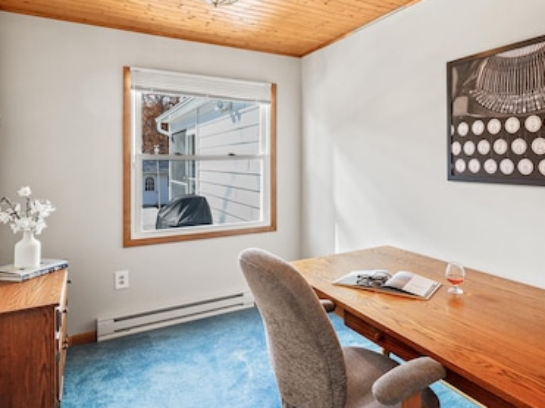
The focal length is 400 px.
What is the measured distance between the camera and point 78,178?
3.29 meters

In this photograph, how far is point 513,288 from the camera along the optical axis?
69.9 inches

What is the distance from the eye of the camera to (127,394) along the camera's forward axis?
2617 millimetres

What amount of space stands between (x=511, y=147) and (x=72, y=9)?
2.98 meters

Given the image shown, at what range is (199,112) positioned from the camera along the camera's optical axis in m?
3.67

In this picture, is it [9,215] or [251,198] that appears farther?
[251,198]

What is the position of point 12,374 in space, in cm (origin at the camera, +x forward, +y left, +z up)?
(209, 111, -73)

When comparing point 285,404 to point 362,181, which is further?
point 362,181

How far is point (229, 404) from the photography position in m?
2.41

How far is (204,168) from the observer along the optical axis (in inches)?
148

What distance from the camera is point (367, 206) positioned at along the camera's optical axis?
3.04 metres

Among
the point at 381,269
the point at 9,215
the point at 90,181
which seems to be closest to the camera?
the point at 381,269

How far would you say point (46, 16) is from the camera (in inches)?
121

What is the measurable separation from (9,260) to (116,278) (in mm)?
681

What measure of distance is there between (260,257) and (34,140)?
8.49 feet

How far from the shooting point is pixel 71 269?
334 centimetres

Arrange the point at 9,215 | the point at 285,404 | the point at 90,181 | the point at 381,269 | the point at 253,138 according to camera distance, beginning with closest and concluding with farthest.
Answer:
the point at 285,404 → the point at 381,269 → the point at 9,215 → the point at 90,181 → the point at 253,138

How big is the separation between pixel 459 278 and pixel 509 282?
39 cm

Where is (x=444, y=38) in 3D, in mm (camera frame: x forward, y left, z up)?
(2200, -1043, 1002)

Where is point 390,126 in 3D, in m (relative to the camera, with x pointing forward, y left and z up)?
(2.74, -0.85, 0.56)

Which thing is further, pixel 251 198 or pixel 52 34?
pixel 251 198

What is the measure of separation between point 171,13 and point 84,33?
0.74 metres

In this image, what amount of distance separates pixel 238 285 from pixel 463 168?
2.37m
